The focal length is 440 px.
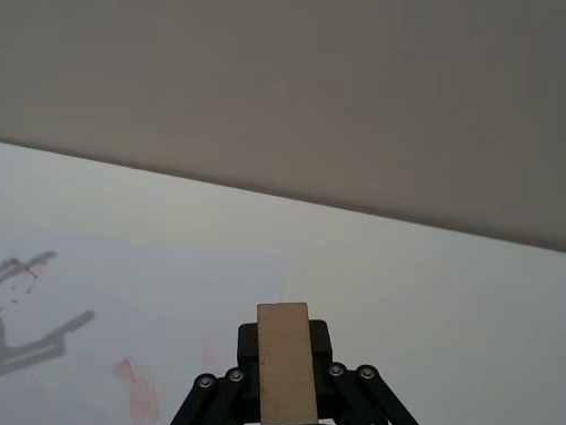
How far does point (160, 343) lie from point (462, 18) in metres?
0.284

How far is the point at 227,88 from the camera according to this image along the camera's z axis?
352 millimetres

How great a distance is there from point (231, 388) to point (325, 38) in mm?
246

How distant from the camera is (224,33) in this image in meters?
0.323

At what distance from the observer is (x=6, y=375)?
28.2 centimetres

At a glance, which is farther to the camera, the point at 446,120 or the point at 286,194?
the point at 286,194

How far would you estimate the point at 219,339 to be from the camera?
0.967 feet

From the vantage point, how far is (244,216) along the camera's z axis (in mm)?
378

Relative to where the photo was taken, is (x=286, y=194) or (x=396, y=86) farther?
(x=286, y=194)

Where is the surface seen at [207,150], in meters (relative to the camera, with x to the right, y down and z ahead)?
(-0.070, -0.057, 0.402)

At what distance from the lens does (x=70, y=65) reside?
385mm

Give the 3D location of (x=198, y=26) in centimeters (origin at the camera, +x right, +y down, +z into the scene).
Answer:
(-6.3, -13.8, 32.5)

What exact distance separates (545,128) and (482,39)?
0.078 metres

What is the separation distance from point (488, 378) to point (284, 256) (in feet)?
0.536

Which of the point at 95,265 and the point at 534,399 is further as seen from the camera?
the point at 95,265

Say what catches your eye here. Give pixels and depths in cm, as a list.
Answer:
- stamp (284, 364): 14.1 cm

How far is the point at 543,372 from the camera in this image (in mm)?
277

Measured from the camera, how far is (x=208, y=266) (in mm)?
338
